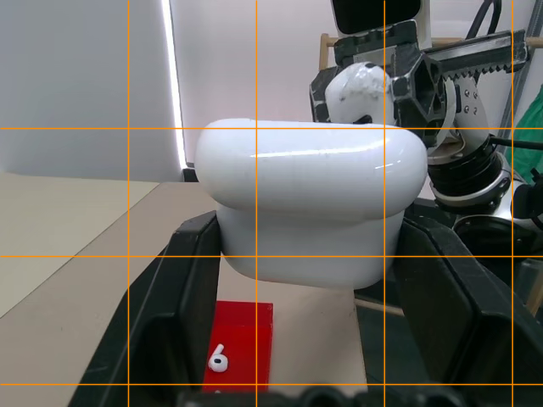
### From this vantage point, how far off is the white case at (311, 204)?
~7.5 centimetres

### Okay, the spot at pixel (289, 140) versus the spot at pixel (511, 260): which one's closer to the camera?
the spot at pixel (289, 140)

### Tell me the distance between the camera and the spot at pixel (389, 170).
~7.0 centimetres

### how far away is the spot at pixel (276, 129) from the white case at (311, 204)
~1.9 centimetres

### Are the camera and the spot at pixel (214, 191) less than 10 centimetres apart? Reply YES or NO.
YES

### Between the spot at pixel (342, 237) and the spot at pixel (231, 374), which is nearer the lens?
the spot at pixel (342, 237)

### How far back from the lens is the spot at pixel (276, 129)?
~7.7 centimetres

